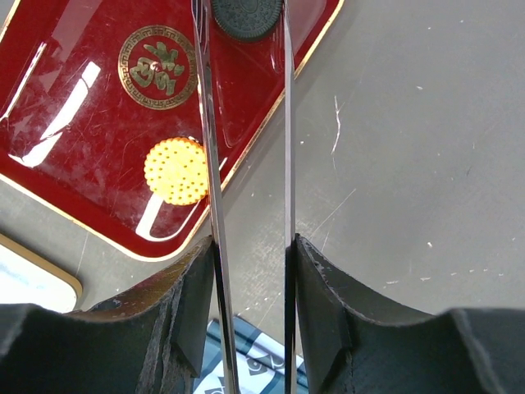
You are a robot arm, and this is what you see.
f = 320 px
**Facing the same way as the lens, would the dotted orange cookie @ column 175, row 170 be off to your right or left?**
Left.

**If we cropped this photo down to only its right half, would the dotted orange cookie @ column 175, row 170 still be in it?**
No.

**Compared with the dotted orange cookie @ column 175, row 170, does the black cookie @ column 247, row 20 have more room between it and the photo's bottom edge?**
Yes.

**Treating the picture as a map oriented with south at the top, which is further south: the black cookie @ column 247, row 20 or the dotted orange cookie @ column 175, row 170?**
The black cookie.

